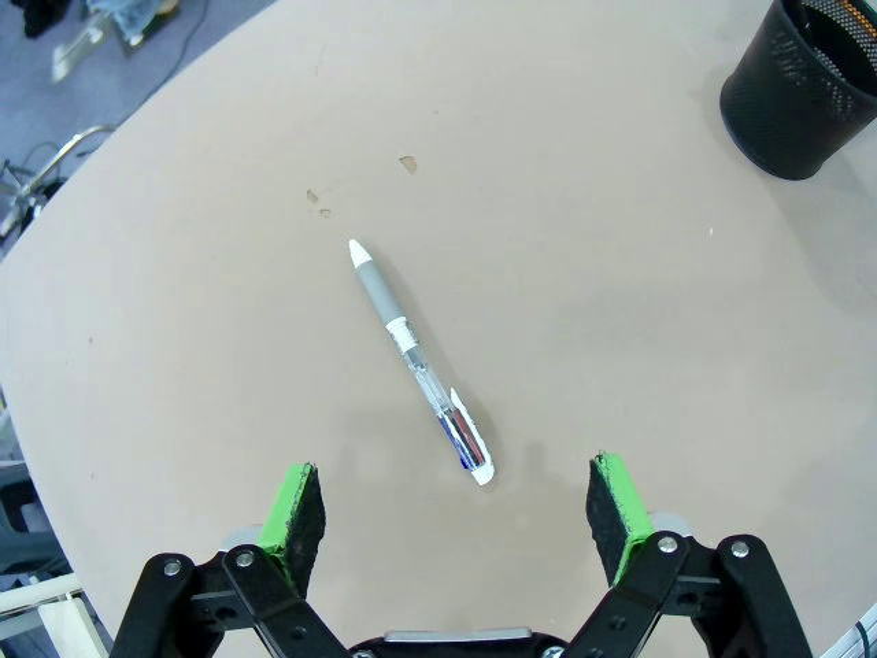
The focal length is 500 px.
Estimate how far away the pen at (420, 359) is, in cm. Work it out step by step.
Physical size ≈ 13.9 cm
Edges: (353, 240), (489, 480)
Apparent size = √((489 − 353)² + (480 − 240)²) = 276 px
Depth = focal length × physical size ÷ apparent size = 500 × 13.9 ÷ 276 = 25.2 cm
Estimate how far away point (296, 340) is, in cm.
25.9
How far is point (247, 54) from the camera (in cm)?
28.9
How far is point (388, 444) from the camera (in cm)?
24.6
